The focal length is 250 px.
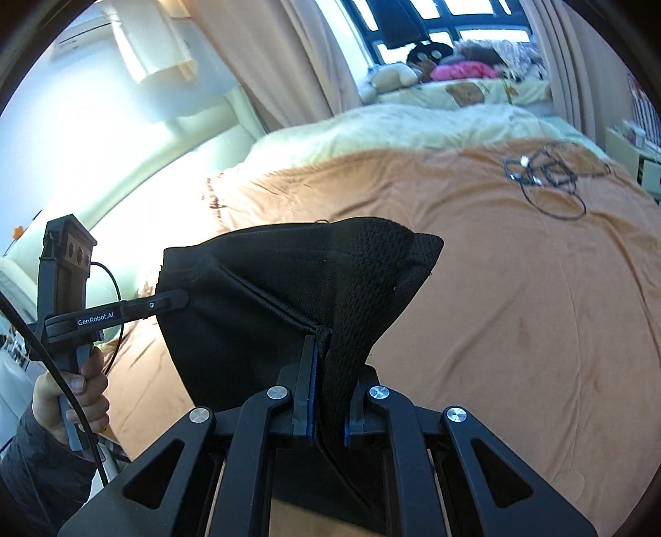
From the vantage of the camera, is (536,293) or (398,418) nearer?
(398,418)

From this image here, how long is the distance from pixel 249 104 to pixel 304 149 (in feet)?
2.601

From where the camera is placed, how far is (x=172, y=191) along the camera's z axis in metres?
1.037

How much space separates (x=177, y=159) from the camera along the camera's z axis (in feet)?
3.416

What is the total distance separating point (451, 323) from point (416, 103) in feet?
4.302

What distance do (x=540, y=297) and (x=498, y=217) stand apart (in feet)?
0.694

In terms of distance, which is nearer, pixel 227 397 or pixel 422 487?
pixel 422 487

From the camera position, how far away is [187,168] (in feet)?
3.608

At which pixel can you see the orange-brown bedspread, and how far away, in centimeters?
[517,310], 28.6 centimeters

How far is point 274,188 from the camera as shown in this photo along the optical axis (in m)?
0.984

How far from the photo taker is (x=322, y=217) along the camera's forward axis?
2.288 ft

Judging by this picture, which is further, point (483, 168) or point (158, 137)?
point (158, 137)

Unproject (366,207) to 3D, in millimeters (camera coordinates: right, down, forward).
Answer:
(105, -177, 652)

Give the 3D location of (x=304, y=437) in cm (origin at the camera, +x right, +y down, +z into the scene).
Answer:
(-0.7, 5.0, 6.8)

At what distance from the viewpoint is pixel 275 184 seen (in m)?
0.982

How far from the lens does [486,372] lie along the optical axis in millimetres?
250

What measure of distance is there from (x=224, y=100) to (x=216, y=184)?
725 mm

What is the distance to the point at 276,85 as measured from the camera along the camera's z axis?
1215 mm
